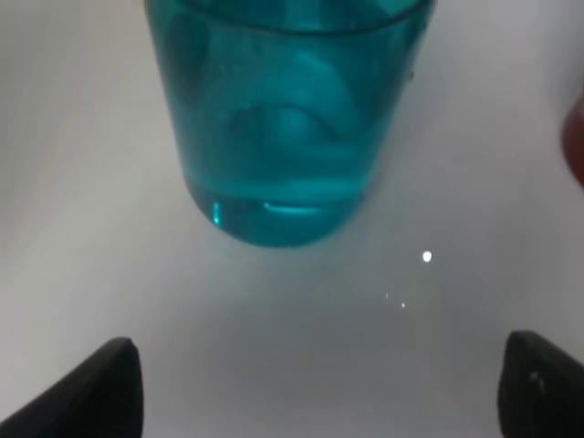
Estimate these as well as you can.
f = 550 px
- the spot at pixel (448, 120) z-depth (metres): 0.22
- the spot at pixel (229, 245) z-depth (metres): 0.18
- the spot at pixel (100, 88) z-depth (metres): 0.21
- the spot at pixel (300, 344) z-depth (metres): 0.16
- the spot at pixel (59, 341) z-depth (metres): 0.16
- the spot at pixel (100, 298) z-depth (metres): 0.16
